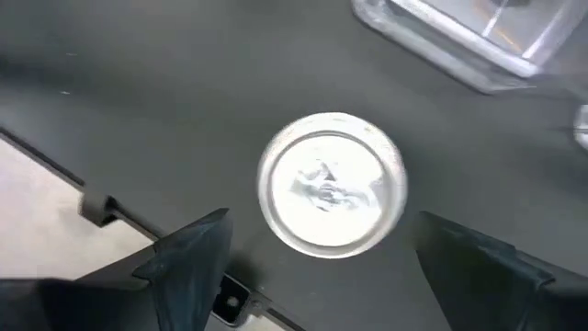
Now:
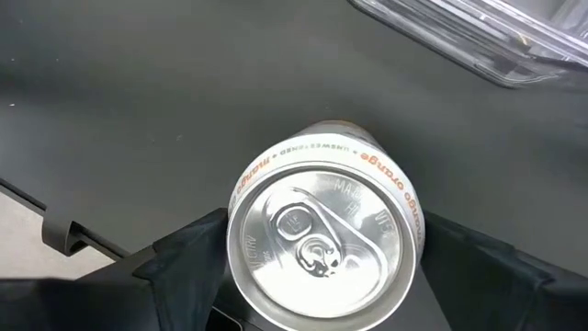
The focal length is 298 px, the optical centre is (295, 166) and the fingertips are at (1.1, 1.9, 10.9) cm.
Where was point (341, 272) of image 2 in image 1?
[343, 210]
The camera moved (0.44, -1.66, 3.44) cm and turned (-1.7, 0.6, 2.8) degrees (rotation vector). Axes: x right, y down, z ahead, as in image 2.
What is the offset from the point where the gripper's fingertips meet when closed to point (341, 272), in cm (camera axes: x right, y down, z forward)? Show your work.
Same point in image 1: (343, 210)
Lens distortion: small
With the camera's turn undone = (343, 210) rotated by (1.7, -0.6, -2.8) degrees = (341, 199)
Parallax in y = 199 - 272 = -73 px
Pixels from centre = 199 - 166 = 33 px
Depth = (focal length * move down - pixels from centre * move ahead) / parallax = (298 * (-1.66) - 33 * 3.44) / (-73) = (-494.68 - 113.52) / (-73) = -608.2 / (-73) = 8.3 cm
Right of the camera = (x - centre x) * depth / focal length = (341 - 295) * 8.3 / 298 = 1.3 cm
Down from the camera = (y - centre y) * depth / focal length = (272 - 166) * 8.3 / 298 = 3.0 cm
From the fingertips = (right, down, depth) - fingertips = (1.3, 3.0, 8.3) - (1.1, 1.9, 10.9) = (0.2, 1.1, -2.6) cm
If I closed now, would that point be between the fingertips? maybe
